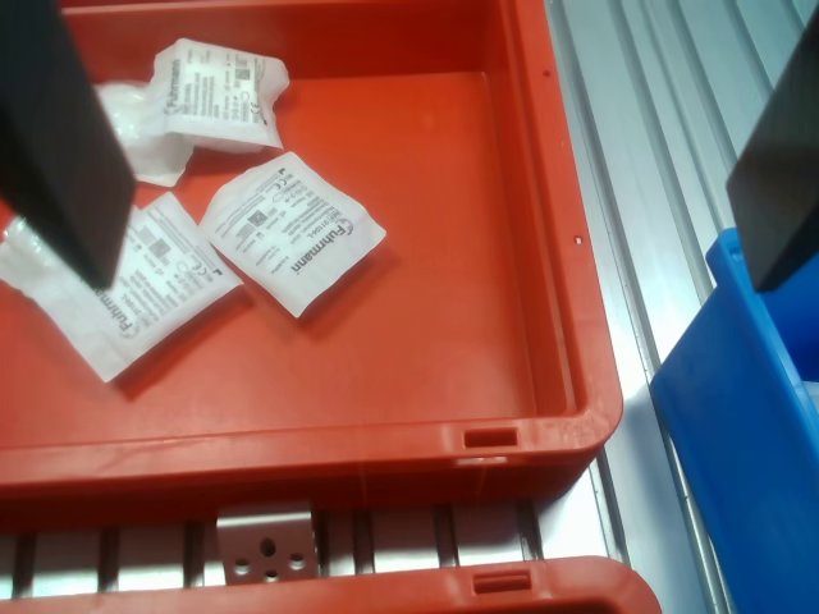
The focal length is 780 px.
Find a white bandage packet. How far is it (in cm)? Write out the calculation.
Location: (279, 223)
Edges: (248, 274), (327, 183)
Span in pixels = √((327 − 248)² + (274 − 183)²) = 121 px
Actual span ≈ 6.8 cm
Distance from the camera = focal length × actual span / span in pixels = 780 × 6.8 / 121 = 43.8 cm
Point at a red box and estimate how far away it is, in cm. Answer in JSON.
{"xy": [451, 376], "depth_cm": 41.1}
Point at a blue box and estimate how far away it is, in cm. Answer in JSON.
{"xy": [735, 406], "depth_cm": 32.9}
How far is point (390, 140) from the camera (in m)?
0.483
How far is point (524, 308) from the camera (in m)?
0.426
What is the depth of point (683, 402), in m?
0.377
